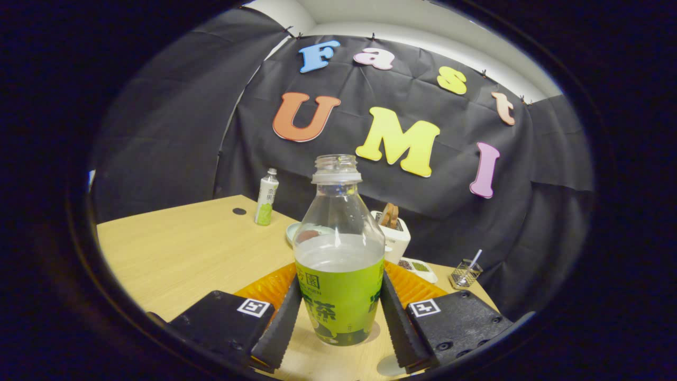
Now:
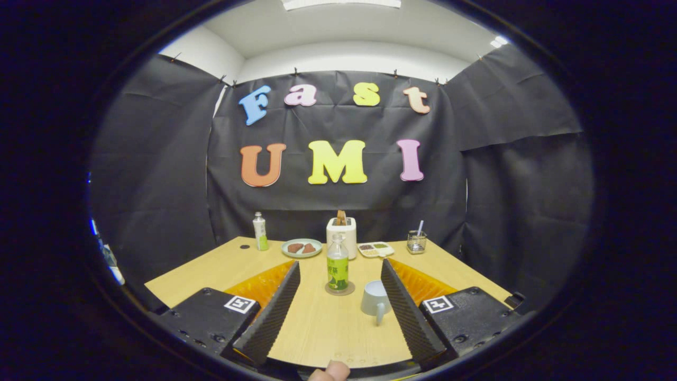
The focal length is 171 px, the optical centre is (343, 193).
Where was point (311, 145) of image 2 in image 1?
[373, 110]
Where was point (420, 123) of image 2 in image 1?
[503, 132]
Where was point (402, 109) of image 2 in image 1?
[487, 110]
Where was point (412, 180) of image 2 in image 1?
[480, 195]
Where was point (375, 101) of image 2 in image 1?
[461, 91]
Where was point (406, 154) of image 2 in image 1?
[484, 161]
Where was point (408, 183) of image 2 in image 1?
[474, 197]
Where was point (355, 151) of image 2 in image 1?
[426, 135]
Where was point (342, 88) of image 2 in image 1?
[425, 65]
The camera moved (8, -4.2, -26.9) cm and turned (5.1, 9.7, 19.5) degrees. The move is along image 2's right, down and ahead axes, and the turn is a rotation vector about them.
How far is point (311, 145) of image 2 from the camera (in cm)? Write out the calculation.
Match in image 1: (373, 110)
Lens distortion: too large to triangulate
Estimated depth ≈ 99.6 cm
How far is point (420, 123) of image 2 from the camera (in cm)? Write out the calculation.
Match in image 1: (503, 132)
Lens distortion: too large to triangulate
Estimated depth ≈ 102.6 cm
